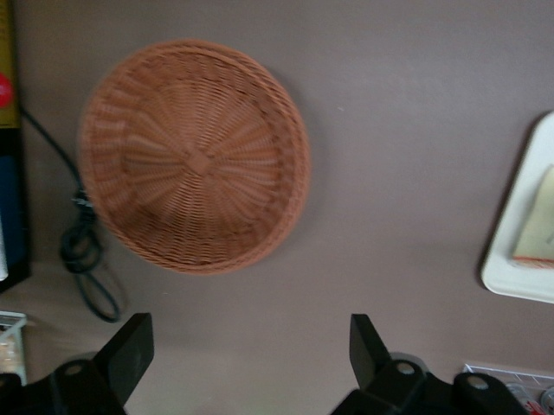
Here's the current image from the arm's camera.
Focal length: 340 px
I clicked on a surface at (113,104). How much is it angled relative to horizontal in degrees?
58
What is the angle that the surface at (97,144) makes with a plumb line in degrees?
31
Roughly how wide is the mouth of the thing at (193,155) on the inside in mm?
273
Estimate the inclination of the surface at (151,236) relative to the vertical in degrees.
32
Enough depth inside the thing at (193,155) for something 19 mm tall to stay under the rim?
yes
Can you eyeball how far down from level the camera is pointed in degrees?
75
